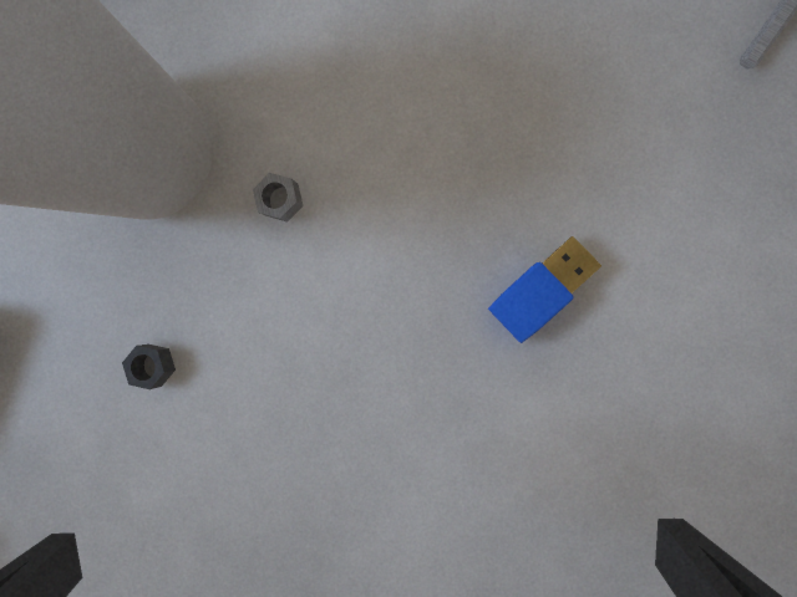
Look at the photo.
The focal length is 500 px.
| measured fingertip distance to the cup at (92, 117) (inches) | 4 |
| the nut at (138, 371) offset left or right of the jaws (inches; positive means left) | 3 |
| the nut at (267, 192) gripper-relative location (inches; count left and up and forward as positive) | [1, 2, 3] |
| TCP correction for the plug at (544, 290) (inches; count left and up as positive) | [-2, 1] |
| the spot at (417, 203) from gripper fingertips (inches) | 4 |
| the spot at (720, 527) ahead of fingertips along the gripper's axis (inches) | 2 |
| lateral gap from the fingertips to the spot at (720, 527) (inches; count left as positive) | -4 |
